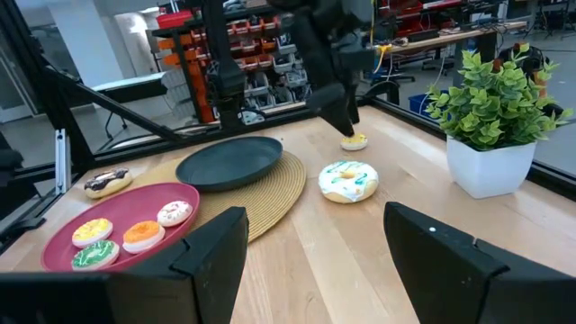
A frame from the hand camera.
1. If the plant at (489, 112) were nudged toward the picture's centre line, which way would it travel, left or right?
Left.
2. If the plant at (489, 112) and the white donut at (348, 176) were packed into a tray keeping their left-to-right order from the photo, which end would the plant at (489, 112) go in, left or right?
Right.
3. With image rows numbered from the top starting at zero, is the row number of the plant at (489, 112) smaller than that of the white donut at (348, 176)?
Yes.
